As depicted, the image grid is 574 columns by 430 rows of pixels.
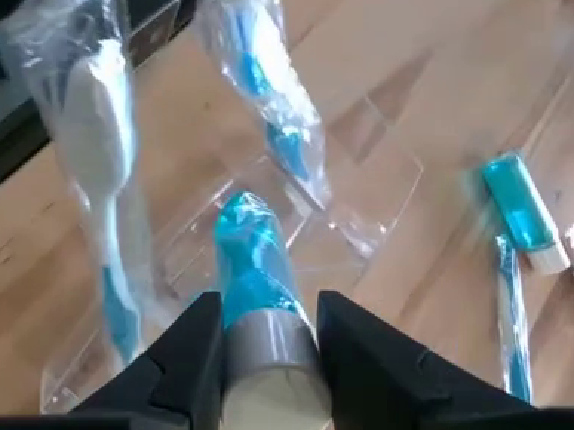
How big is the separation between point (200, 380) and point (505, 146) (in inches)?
14.64

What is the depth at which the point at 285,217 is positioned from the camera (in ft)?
0.923

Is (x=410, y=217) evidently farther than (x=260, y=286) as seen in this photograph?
Yes

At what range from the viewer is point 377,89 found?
1.091 ft

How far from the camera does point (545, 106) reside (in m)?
0.415

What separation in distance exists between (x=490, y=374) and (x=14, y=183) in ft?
1.045

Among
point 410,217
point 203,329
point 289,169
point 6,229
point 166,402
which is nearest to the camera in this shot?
point 166,402

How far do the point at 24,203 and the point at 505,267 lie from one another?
1.027ft

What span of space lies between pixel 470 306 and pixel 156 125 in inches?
9.44

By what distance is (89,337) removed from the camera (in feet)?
0.722

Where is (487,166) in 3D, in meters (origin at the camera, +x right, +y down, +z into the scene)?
(0.142, -0.034, 0.363)

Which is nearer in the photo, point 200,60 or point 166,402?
point 166,402

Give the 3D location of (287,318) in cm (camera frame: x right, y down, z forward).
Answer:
(0.0, 2.1, 9.6)

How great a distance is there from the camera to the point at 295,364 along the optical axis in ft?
0.276

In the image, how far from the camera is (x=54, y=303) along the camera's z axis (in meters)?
0.215

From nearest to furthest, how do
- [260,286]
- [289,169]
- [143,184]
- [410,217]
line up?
[260,286] < [143,184] < [289,169] < [410,217]

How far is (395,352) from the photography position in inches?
3.00

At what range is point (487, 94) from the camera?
15.11 inches

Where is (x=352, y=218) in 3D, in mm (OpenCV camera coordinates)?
(39, 2, 305)

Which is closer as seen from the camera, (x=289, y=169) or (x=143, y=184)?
(x=143, y=184)

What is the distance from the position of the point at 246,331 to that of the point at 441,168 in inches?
11.27

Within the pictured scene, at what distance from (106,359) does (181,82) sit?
152 mm

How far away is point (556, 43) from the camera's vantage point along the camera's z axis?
0.435 meters
